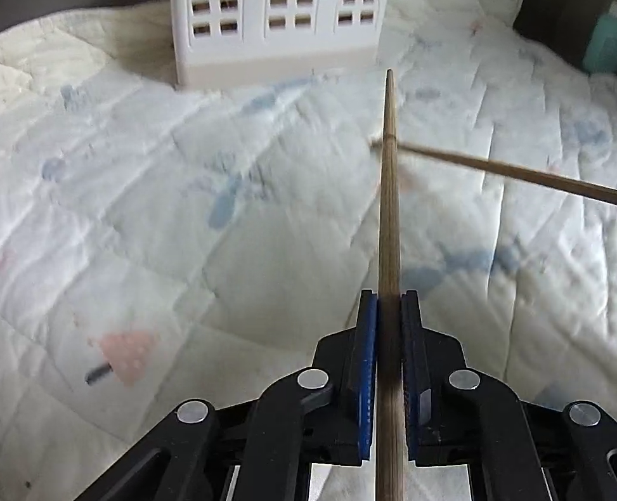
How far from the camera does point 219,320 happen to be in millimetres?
170

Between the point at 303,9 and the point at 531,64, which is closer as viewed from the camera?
the point at 303,9

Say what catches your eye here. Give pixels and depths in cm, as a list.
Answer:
- wooden chopstick [389, 200]: 15.9 cm
- white utensil holder [277, 3]: 26.2 cm

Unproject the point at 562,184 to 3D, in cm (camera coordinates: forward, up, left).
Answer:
(16.0, 3.0, -12.3)

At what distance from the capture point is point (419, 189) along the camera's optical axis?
0.225 meters

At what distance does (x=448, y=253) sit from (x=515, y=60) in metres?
0.343

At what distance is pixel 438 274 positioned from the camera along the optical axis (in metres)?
0.186

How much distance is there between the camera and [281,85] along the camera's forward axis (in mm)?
304

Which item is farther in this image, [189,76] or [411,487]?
[189,76]

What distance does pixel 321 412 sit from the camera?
80mm

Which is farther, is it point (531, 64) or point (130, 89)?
point (531, 64)

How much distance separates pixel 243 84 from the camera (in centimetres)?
30.6

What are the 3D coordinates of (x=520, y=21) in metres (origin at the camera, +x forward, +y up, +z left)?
(0.471, 0.360, -0.322)

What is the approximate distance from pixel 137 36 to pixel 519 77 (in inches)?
15.98

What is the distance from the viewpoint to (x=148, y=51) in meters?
0.339

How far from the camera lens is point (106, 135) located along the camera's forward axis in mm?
258

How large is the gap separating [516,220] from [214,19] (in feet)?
0.862

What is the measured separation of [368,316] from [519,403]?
0.166 feet
